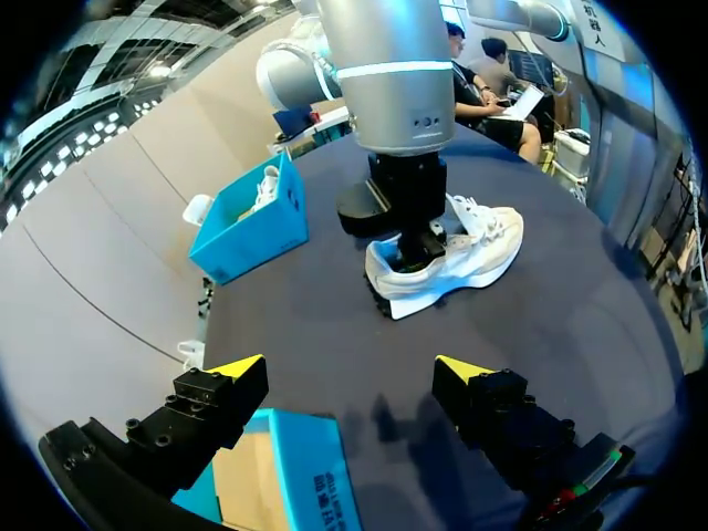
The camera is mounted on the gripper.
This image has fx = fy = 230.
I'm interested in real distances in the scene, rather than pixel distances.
distance pixel (445, 166) to pixel (389, 457): 35.2 cm.
pixel (301, 225)/pixel (343, 407) farther from lens: Pixel (301, 225).
camera range to pixel (389, 457): 23.5 cm.
viewer distance to pixel (330, 231): 55.7 cm.
farther of pixel (445, 166) and pixel (224, 139): Pixel (224, 139).
pixel (302, 145) camera distance: 192.3 cm.
